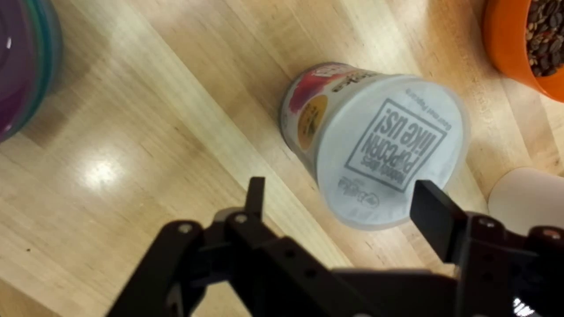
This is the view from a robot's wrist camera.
quick q: the point at (123,30) under 40 cm from the cam? yes
How far away does the point at (200,204) sit from the point where this was shot? (Unit: centimetres) Round it. 24
What's the z-distance of the point at (169,84) from the camera? (Unit: centimetres) Round it. 21
Along the viewing direction, how far away is the point at (374,84)? (Unit: centimetres) Round it. 14
I'd like to know the distance between the point at (374,84) and the point at (200,204). (Unit: centimetres) Round it. 16
